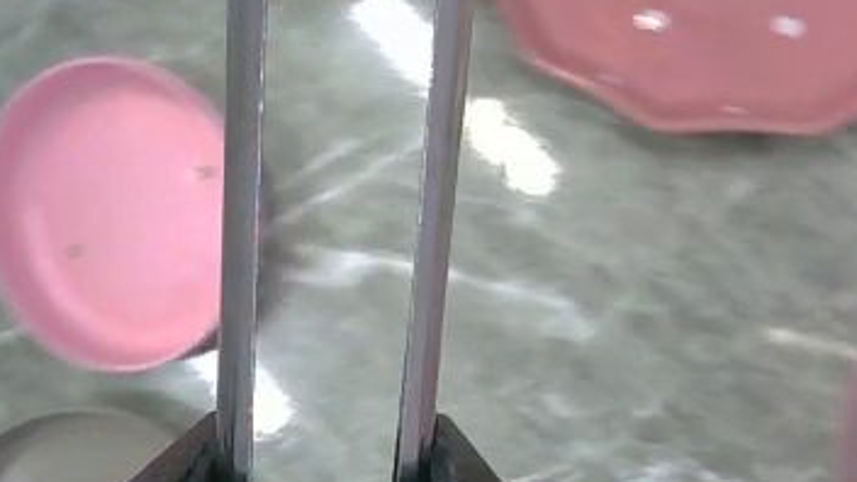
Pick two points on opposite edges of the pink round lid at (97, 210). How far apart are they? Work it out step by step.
Real span: about 11.2 cm
Opposite edges: (97, 59), (97, 368)
Apparent span = 368 - 59 = 309 px
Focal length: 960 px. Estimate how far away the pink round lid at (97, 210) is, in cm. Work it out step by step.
Distance from the camera = focal length * real span / apparent span = 960 * 11.2 / 309 = 34.8 cm
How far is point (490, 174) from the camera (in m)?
0.350
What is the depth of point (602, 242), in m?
0.345
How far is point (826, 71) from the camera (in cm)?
32.0
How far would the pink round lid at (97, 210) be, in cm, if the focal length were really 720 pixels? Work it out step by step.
Distance from the camera = focal length * real span / apparent span = 720 * 11.2 / 309 = 26.1 cm
